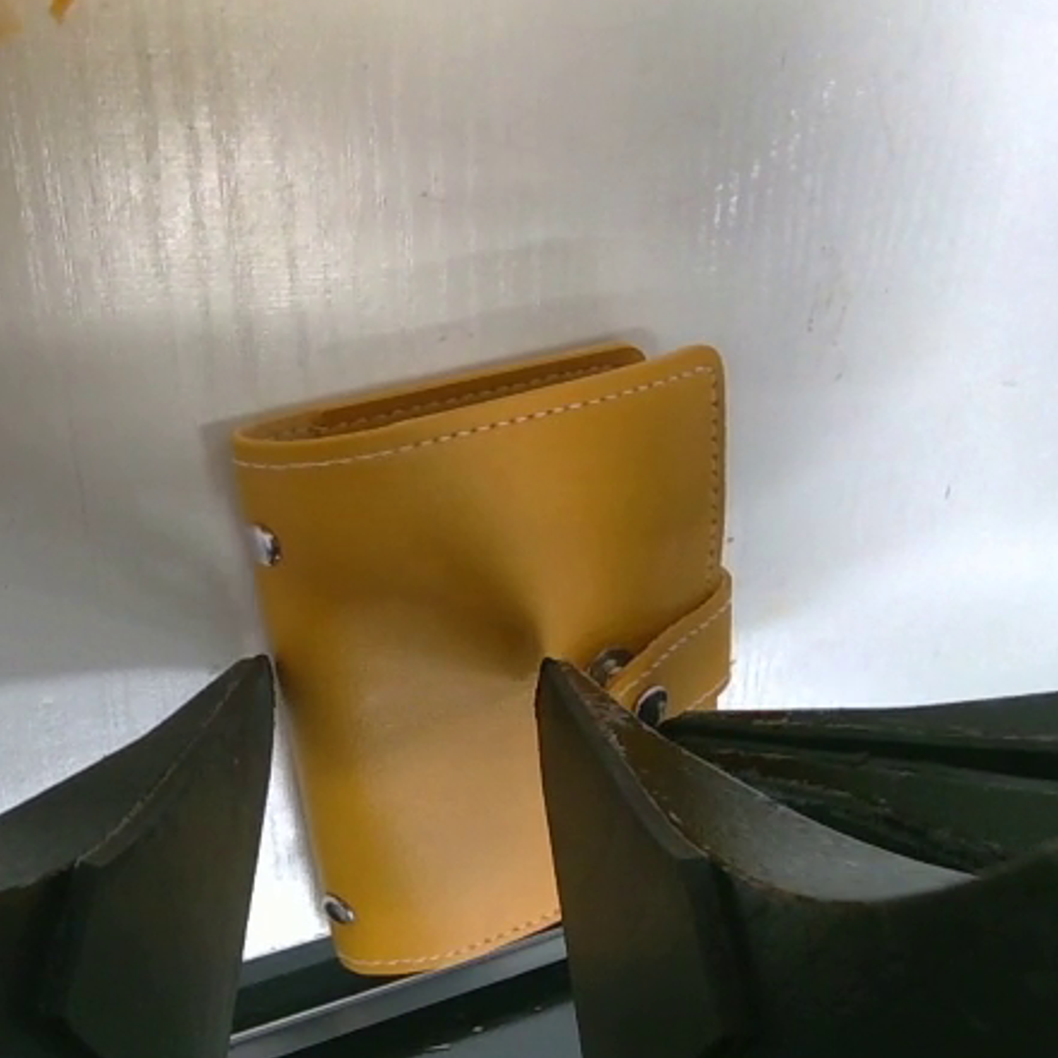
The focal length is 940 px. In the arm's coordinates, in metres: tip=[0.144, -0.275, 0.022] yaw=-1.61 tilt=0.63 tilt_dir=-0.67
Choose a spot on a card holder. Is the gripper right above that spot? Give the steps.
Card holder: at (469, 584)
Going straight down, the gripper lands at: (404, 679)
Gap right in the picture ≈ 0.009 m
Gap up in the picture ≈ 0.016 m
Picture right, in the arm's axes = (cos(yaw), sin(yaw)) = (cos(-1.61), sin(-1.61)) = (-0.039, -0.999)
Picture up, in the arm's axes = (-sin(yaw), cos(yaw)) = (0.999, -0.039)
Move = gap right * picture right + gap up * picture up = 0.009 * (-0.039, -0.999) + 0.016 * (0.999, -0.039) = (0.016, -0.010) m
New position = tip + move = (0.144, -0.275) + (0.016, -0.010) = (0.160, -0.285) m
Length of the move = sqrt(0.016^2 + (-0.010)^2) = 0.019 m
Lined up (within 0.02 m)? 0.019 < 0.02, so yes
